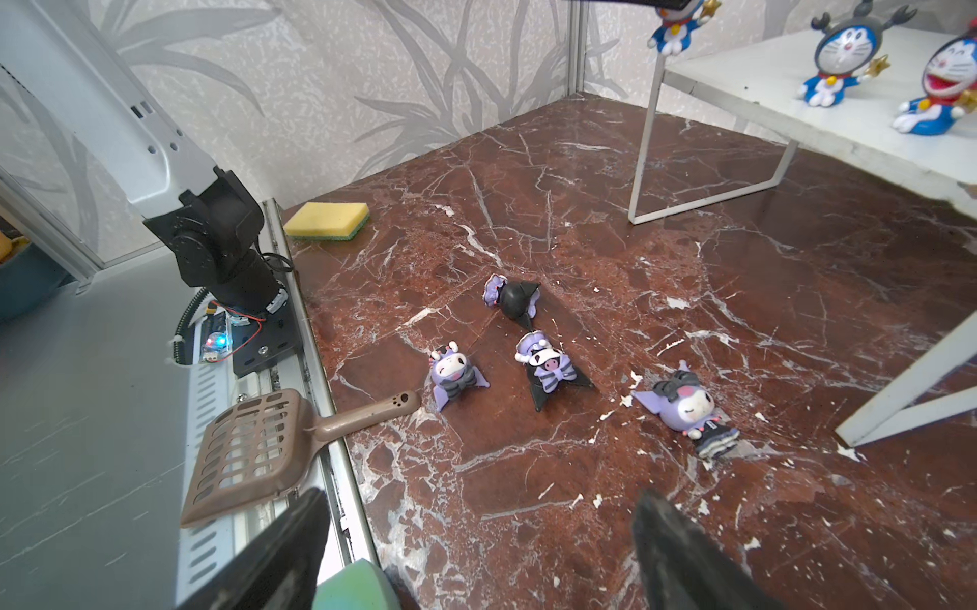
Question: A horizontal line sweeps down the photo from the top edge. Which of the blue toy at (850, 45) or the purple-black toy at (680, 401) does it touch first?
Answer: The blue toy.

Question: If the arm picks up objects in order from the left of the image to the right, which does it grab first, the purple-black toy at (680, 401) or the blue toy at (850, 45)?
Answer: The purple-black toy.

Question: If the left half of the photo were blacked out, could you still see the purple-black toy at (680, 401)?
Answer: Yes.

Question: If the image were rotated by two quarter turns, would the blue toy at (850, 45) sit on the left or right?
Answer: Left.

